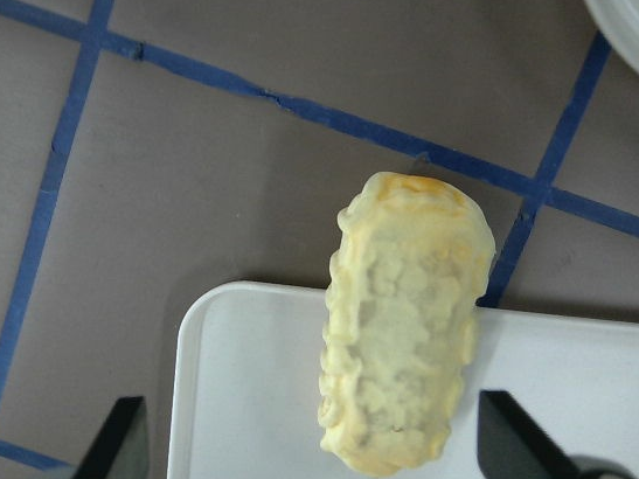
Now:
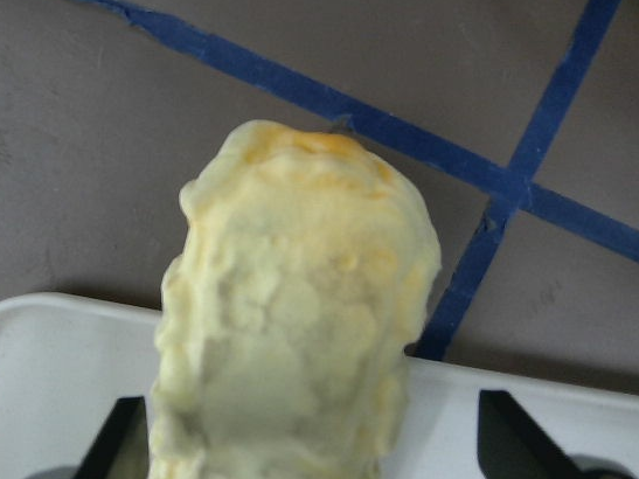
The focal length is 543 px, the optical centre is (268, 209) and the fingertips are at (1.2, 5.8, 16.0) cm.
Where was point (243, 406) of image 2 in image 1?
[383, 339]
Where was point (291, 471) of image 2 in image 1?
[413, 375]
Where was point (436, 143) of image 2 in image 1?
[485, 165]
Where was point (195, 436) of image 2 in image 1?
[356, 359]
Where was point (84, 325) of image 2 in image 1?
[262, 300]
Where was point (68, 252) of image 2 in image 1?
[248, 254]
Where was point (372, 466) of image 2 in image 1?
[459, 371]
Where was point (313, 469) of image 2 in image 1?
[426, 373]
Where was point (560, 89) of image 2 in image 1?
[567, 124]
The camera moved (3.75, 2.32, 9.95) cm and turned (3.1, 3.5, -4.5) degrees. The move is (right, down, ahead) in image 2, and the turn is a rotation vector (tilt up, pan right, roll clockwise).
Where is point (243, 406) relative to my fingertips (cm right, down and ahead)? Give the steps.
In image 1: (383, 339)
Lens distortion: small
Without the rotation = (383, 339) rotated by (-3.1, -3.5, 4.5) degrees = (339, 376)
Shift in x = 339 - 243 = 96 px
Pixels from centre = 339 - 268 = 71 px
Depth = (focal length * move right - pixels from centre * move ahead) / shift = (543 * 3.75 - 71 * 9.95) / 96 = (2036.25 - 706.45) / 96 = 1329.8 / 96 = 13.9 cm
Right of the camera = (x - centre x) * depth / focal length = (243 - 268) * 13.9 / 543 = -0.6 cm
Down from the camera = (y - centre y) * depth / focal length = (406 - 209) * 13.9 / 543 = 5.0 cm
From the fingertips = (right, down, depth) - fingertips = (-0.6, 5.0, 13.9) - (1.2, 5.8, 16.0) = (-1.8, -0.8, -2.1) cm
Would the fingertips close on that exact spot? yes
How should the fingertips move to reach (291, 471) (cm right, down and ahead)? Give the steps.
In image 1: (413, 375)
Lens distortion: small
Without the rotation = (413, 375) rotated by (-3.1, -3.5, 4.5) degrees = (366, 415)
Shift in x = 366 - 291 = 75 px
Pixels from centre = 366 - 268 = 98 px
Depth = (focal length * move right - pixels from centre * move ahead) / shift = (543 * 3.75 - 98 * 9.95) / 75 = (2036.25 - 975.1) / 75 = 1061.15 / 75 = 14.1 cm
Right of the camera = (x - centre x) * depth / focal length = (291 - 268) * 14.1 / 543 = 0.6 cm
Down from the camera = (y - centre y) * depth / focal length = (471 - 209) * 14.1 / 543 = 6.8 cm
From the fingertips = (right, down, depth) - fingertips = (0.6, 6.8, 14.1) - (1.2, 5.8, 16.0) = (-0.6, 1.0, -1.9) cm
Would the fingertips close on that exact spot? yes
